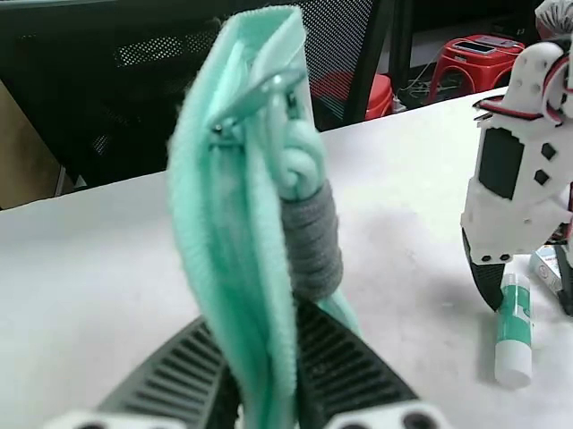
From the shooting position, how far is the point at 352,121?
635 mm

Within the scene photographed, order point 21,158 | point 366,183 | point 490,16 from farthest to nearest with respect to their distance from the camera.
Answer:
point 490,16 → point 21,158 → point 366,183

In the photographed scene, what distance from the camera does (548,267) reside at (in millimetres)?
300

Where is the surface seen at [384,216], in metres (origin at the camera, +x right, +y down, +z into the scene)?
(0.089, 0.001, 0.370)

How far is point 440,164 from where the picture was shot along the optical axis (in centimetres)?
42.5

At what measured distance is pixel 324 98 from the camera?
1.947 feet

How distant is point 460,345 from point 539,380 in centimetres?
4.7

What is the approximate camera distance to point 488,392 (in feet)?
0.792

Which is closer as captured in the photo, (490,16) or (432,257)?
(432,257)

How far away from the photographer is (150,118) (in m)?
0.552

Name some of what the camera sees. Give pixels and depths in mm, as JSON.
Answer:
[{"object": "glue stick", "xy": [512, 326], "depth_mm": 256}]

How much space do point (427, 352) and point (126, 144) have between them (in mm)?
490

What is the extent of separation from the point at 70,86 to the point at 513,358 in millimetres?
541

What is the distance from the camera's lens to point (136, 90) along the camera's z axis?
51.6 centimetres

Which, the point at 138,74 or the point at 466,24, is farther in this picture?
the point at 466,24

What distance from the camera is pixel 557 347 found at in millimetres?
259

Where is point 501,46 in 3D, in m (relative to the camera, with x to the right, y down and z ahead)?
(0.804, -0.635, 1.521)

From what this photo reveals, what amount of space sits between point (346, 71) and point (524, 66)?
0.408 meters
